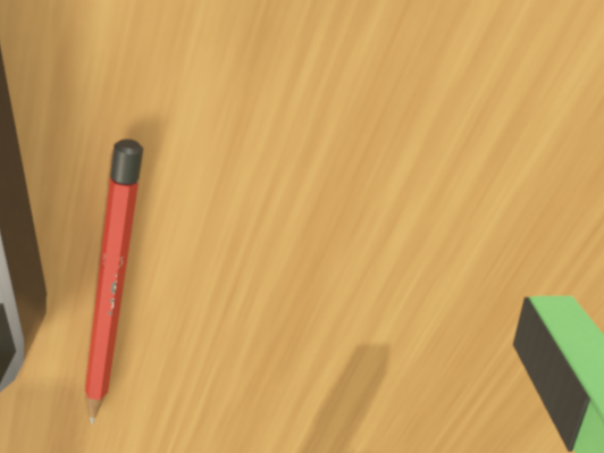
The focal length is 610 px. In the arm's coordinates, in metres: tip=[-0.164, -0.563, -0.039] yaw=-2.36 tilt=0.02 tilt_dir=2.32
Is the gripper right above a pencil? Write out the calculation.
Pencil: at (112, 268)
Spot straight below the gripper: (265, 193)
Offset right in the picture ≈ -0.041 m
Offset up in the picture ≈ -0.019 m
Picture right, in the arm's axes = (cos(yaw), sin(yaw)) = (cos(-2.36), sin(-2.36)) = (-0.710, -0.704)
Picture up, in the arm's axes = (-sin(yaw), cos(yaw)) = (0.704, -0.710)
Move = offset right × picture right + offset up × picture up = -0.041 × (-0.710, -0.704) + (-0.019) × (0.704, -0.710) = (0.016, 0.042) m
Target = tip + move = (-0.164, -0.563) + (0.016, 0.042) = (-0.148, -0.521) m
Distance to move = √(0.016² + 0.042²) = 0.045 m
Lined up (within 0.02 m)? 0.045 ≥ 0.02, so no
